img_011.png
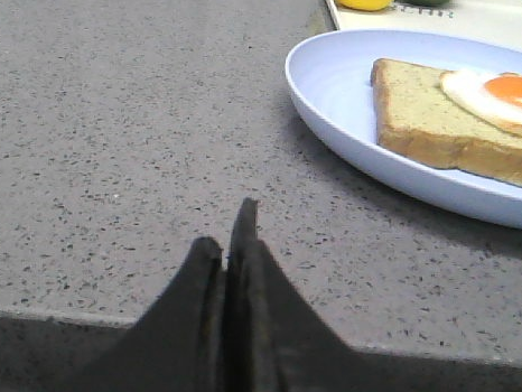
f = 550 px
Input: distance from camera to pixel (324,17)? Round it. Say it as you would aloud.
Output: fifty-three centimetres
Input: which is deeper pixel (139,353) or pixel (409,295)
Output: pixel (409,295)
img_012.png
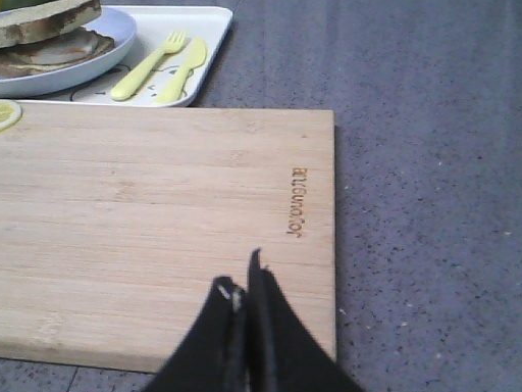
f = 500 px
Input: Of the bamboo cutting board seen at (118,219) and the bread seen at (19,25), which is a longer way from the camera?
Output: the bread
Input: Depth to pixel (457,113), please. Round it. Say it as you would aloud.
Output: forty-four centimetres
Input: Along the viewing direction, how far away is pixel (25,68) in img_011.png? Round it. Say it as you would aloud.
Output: thirty-four centimetres
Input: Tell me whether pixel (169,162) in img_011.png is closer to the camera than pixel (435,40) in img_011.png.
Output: yes
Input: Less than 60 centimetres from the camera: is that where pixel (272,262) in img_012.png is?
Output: yes
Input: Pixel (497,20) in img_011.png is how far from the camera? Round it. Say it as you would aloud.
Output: sixty centimetres
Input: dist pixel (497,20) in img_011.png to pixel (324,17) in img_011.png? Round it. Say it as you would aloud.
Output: twenty-one centimetres
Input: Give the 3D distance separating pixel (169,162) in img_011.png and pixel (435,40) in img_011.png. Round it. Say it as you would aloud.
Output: twenty-four centimetres
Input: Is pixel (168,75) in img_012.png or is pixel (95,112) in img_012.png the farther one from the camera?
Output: pixel (168,75) in img_012.png
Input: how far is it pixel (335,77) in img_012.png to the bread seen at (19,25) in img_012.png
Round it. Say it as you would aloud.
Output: thirty centimetres
